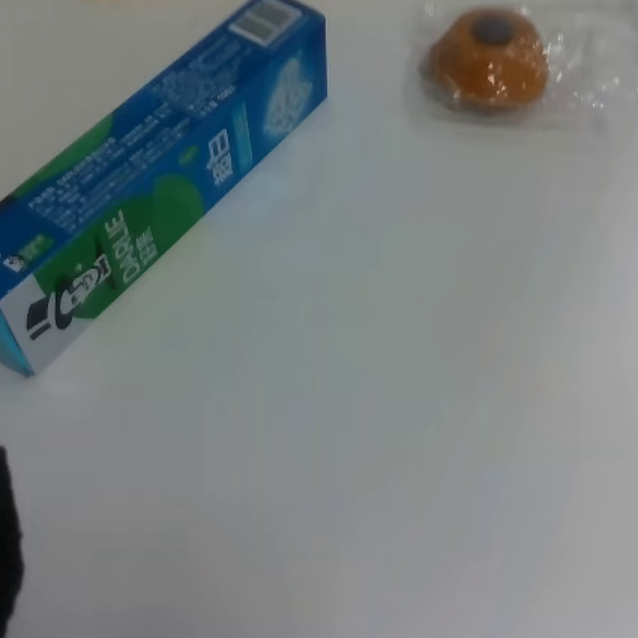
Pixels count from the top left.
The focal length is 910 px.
How deep is the blue toothpaste box at (143, 173) relative to the fingertips, in the gripper's pointing direction (mm)?
=> 319 millimeters
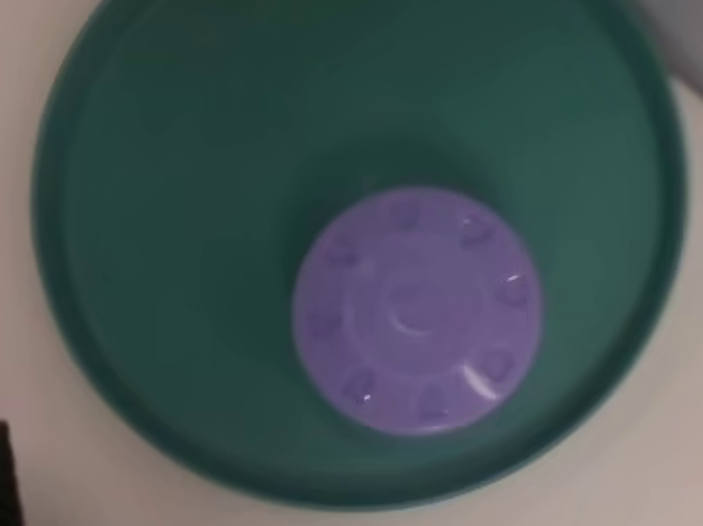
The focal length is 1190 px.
How deep is the plate at (181, 130) relative to the fingertips, in the gripper's pointing direction (mm)?
=> 302 millimeters
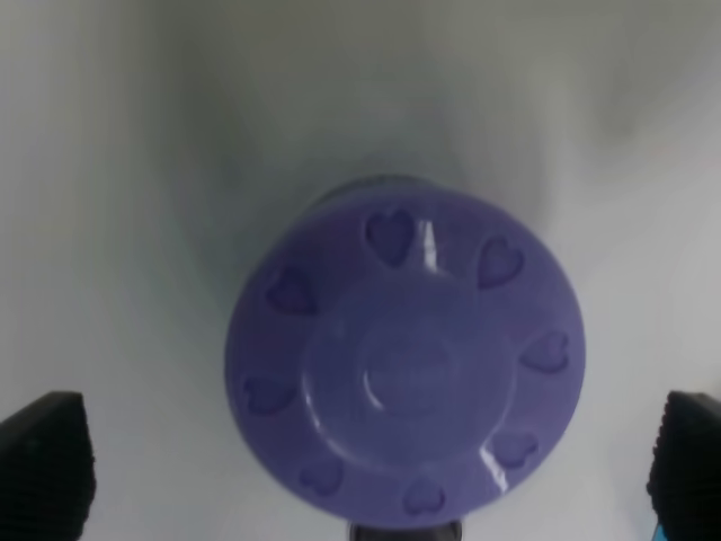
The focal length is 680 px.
How deep is the lavender-purple jar at (404, 365) relative to the fingertips, in the gripper's pointing direction (mm)?
=> 16 millimeters
